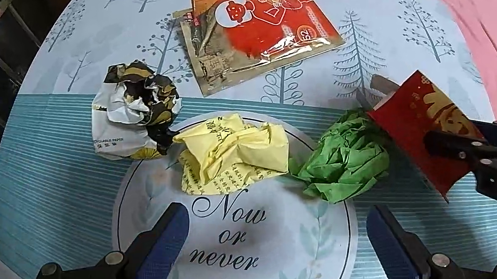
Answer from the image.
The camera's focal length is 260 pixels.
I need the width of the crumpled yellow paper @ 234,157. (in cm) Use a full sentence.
A grasp on the crumpled yellow paper @ 234,157 requires a jaw opening of about 8 cm.

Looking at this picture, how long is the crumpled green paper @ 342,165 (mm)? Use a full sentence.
At its longest, the crumpled green paper @ 342,165 measures roughly 72 mm.

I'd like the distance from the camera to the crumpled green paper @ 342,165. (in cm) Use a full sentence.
The z-distance from the camera to the crumpled green paper @ 342,165 is 17 cm.

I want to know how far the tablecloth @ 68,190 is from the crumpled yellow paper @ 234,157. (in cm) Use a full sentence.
The vector from the tablecloth @ 68,190 to the crumpled yellow paper @ 234,157 has a length of 18 cm.

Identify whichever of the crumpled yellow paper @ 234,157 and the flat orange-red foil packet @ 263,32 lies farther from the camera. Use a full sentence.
Measured from the camera, the farther of the crumpled yellow paper @ 234,157 and the flat orange-red foil packet @ 263,32 is the flat orange-red foil packet.

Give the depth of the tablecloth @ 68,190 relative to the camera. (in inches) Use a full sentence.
The distance between the lens and the tablecloth @ 68,190 is 7 in.

